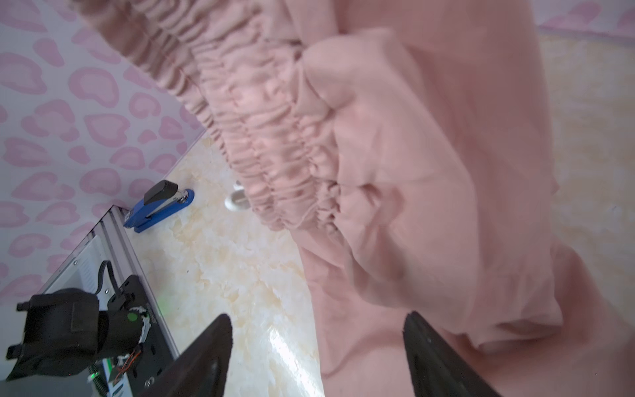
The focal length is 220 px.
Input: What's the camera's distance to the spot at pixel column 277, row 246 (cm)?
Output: 36 cm.
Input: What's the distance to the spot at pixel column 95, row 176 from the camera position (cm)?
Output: 50 cm.
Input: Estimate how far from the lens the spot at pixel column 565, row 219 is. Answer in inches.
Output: 10 in.
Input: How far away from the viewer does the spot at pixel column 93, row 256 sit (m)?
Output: 0.50 m.
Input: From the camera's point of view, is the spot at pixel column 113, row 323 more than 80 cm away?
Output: No.
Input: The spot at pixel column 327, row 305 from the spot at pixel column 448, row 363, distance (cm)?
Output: 24 cm.
